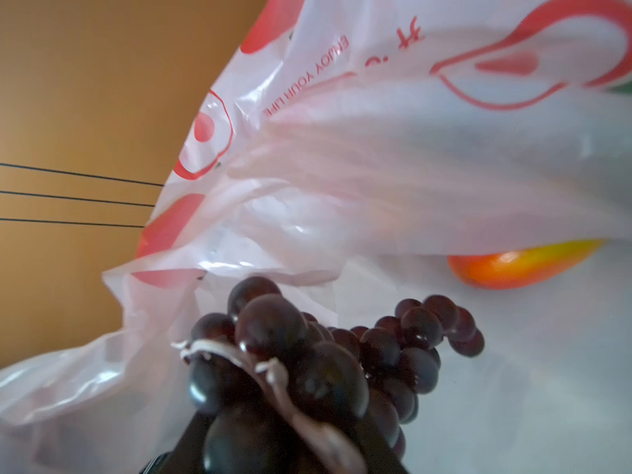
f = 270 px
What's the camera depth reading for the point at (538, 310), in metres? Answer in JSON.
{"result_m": 0.183}

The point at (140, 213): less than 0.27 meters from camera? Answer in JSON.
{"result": false}

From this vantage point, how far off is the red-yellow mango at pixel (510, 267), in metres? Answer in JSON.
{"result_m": 0.169}

